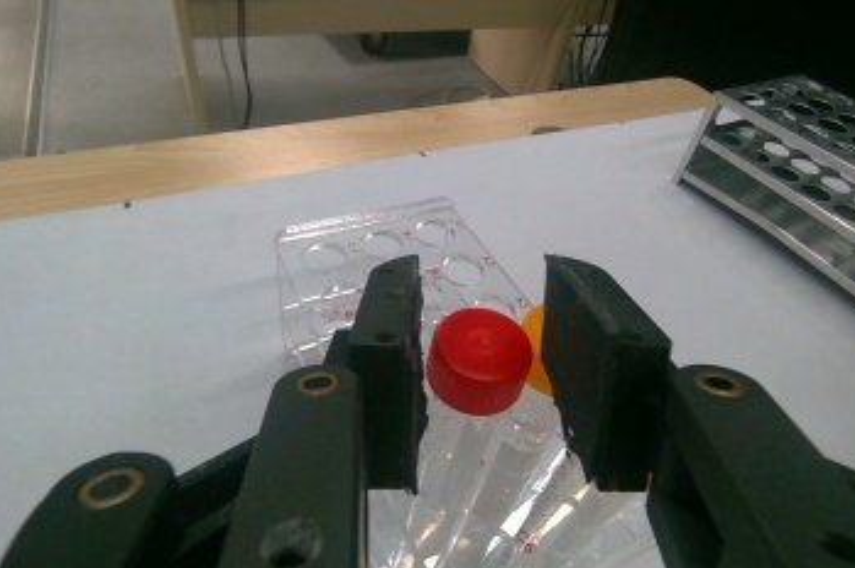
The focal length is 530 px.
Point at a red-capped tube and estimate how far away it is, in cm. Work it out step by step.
Position in the image: (478, 361)
Edge pixels: (457, 410), (498, 313)
Size in pixels = √((498 - 457)² + (410 - 313)²) = 105 px
Real size ≈ 1.9 cm
Depth = focal length · real size / size in pixels = 530 · 1.9 / 105 = 9.6 cm
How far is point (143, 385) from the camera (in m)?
0.234
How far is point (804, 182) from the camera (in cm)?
34.6
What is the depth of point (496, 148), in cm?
41.4
